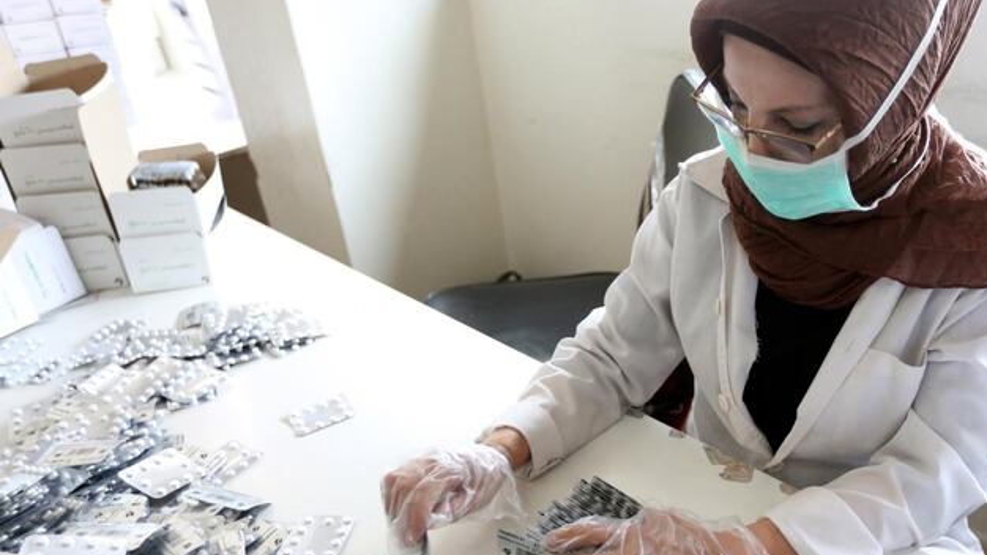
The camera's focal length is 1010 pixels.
the open cardboard box at [169, 224] width across - 137 mm
the eyeglasses z-depth - 866 mm
farther from viewpoint the sleeve cuff at [828, 536] vs the open cardboard box at [169, 224] - the open cardboard box
